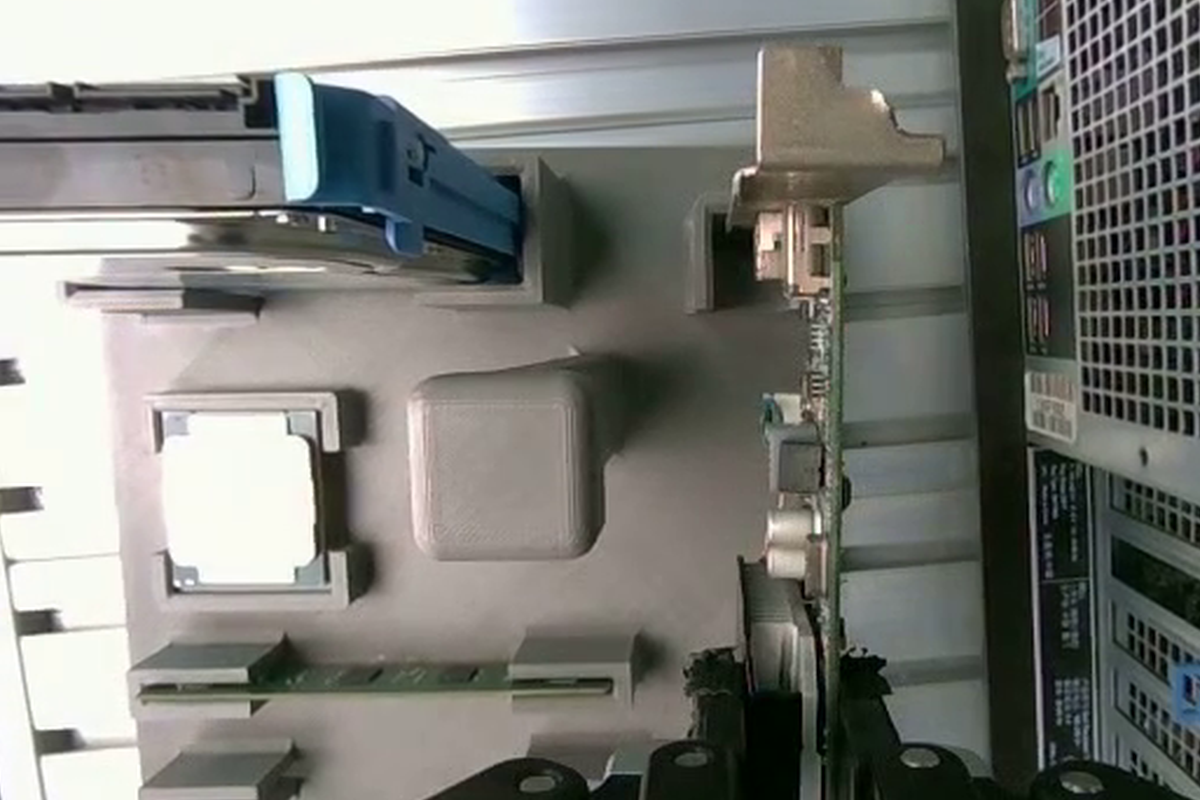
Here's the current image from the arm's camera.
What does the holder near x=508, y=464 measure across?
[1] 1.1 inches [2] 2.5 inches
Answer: 1
